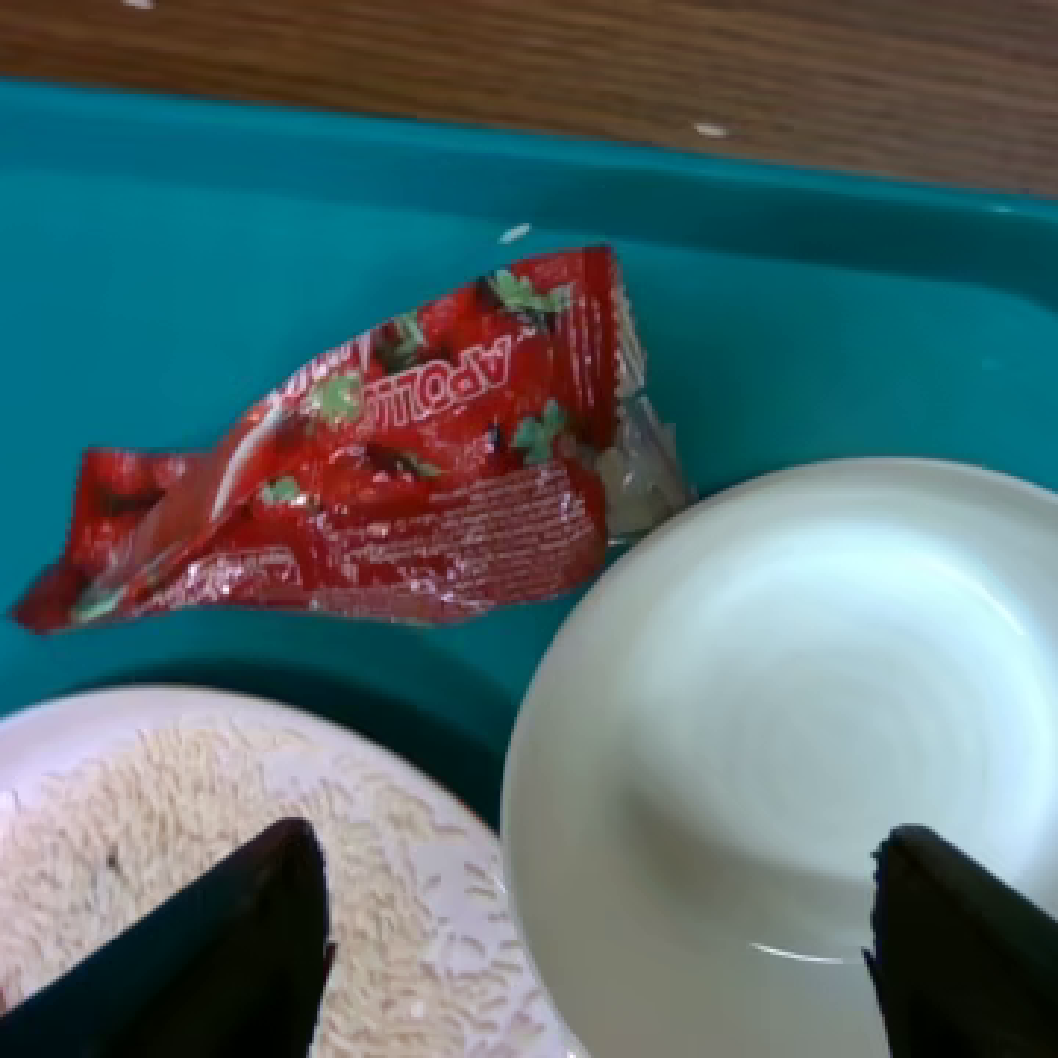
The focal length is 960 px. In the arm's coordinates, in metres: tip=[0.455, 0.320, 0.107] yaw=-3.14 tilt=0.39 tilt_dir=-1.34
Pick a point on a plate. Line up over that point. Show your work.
Plate: pixel (72, 812)
Going straight down, the gripper lands at: (645, 667)
Error right in the picture ≈ -0.123 m
Error up in the picture ≈ -0.034 m
Picture right, in the arm's axes = (cos(yaw), sin(yaw)) = (cos(-3.14), sin(-3.14)) = (-1.000, -0.002)
Picture up, in the arm's axes = (-sin(yaw), cos(yaw)) = (0.002, -1.000)
Move = error right * picture right + error up * picture up = -0.123 * (-1.000, -0.002) + (-0.034) * (0.002, -1.000) = (0.123, 0.034) m
Target = tip + move = (0.455, 0.320) + (0.123, 0.034) = (0.578, 0.354) m
Length of the move = sqrt(0.123^2 + 0.034^2) = 0.128 m
Lined up before the move (within 0.02 m)? 0.128 >= 0.02, so no
